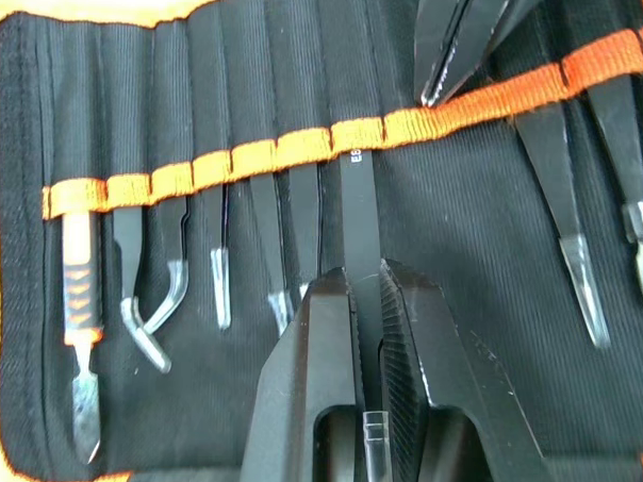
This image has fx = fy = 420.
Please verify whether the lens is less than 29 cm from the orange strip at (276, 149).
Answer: Yes.
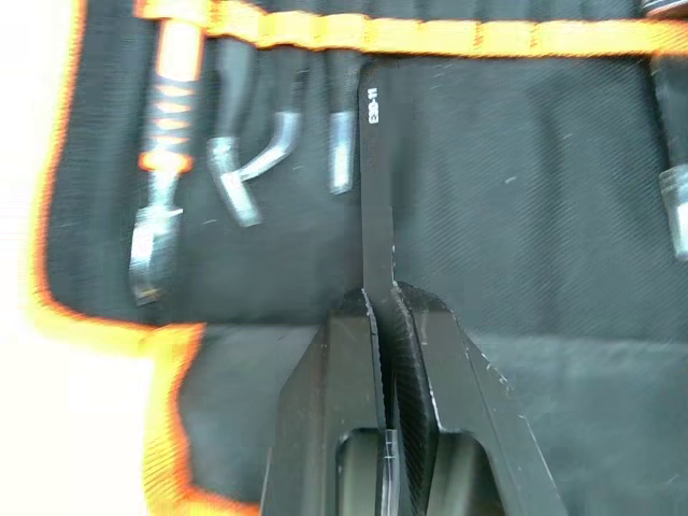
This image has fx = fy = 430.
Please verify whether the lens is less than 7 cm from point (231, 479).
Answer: No.
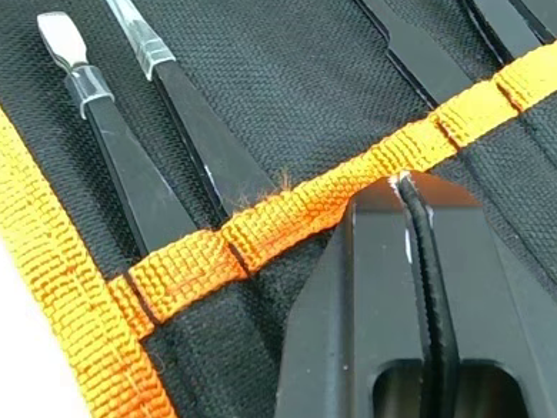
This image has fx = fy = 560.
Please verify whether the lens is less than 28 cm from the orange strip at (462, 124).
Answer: Yes.
